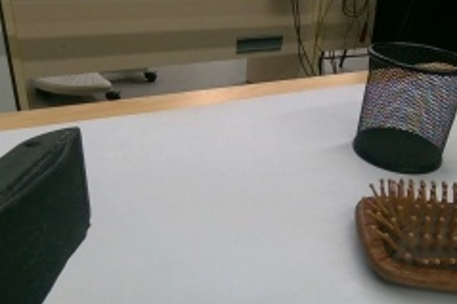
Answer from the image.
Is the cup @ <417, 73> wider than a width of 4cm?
Yep
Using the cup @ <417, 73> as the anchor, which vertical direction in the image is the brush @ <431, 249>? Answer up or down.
Down
